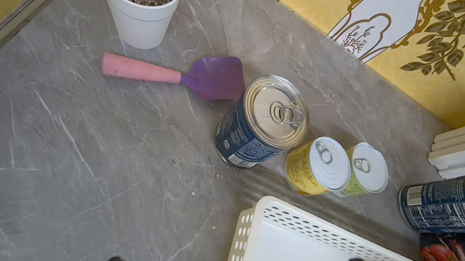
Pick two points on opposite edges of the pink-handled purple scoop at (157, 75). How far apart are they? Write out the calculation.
Actual size: about 19.5 cm
Edge pixels: (105, 74), (243, 78)
Apparent size = sqrt((243 - 105)^2 + (78 - 74)^2) = 138 px
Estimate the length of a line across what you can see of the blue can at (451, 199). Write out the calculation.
Actual size: about 8.4 cm
Edge pixels: (451, 179), (451, 232)
Apparent size = 232 - 179 = 53 px
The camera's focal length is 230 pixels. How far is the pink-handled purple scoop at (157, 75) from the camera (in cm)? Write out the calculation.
Distance = focal length * actual size / apparent size = 230 * 19.5 / 138 = 32.5 cm
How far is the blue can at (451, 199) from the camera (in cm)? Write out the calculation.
Distance = focal length * actual size / apparent size = 230 * 8.4 / 53 = 36.5 cm
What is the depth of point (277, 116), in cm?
26.5
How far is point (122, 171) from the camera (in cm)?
28.2
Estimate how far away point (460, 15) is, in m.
0.435
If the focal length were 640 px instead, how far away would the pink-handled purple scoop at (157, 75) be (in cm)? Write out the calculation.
Distance = focal length * actual size / apparent size = 640 * 19.5 / 138 = 90.4 cm
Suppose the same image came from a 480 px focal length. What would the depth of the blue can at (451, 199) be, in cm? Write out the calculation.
Distance = focal length * actual size / apparent size = 480 * 8.4 / 53 = 76.1 cm
